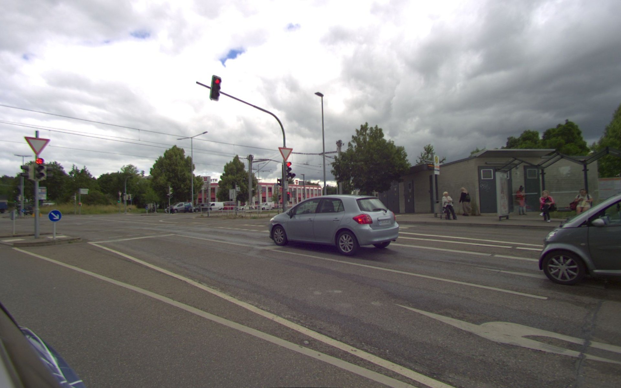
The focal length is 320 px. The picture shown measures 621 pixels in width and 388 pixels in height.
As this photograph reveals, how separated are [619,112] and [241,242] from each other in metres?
34.4

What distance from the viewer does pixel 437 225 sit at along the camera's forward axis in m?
14.6

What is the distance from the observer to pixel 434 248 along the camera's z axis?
8.40 metres

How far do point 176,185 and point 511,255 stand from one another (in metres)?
62.3

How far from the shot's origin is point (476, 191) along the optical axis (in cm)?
1914

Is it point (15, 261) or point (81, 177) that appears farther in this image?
point (81, 177)

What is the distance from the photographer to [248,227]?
1621 cm

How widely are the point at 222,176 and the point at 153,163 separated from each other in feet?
52.5

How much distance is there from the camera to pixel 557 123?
3680cm

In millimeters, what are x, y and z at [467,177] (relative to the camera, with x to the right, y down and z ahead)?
(9954, -885, 19853)

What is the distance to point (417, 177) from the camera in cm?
2621

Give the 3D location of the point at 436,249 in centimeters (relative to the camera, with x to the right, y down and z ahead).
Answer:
(343, 142, 843)

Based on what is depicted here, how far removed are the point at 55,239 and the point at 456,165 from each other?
21.6 m

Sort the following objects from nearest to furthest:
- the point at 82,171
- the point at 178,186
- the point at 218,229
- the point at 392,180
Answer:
1. the point at 218,229
2. the point at 392,180
3. the point at 178,186
4. the point at 82,171

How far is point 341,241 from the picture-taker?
26.6 ft

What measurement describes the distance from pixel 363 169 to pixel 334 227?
1632 cm

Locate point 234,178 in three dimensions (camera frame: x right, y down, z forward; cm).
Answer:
(-1596, -314, 7247)

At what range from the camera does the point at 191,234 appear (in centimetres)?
1350

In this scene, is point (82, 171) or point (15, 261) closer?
point (15, 261)

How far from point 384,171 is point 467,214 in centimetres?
882

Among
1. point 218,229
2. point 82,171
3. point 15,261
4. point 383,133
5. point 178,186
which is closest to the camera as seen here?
point 15,261

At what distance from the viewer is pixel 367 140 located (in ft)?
79.8
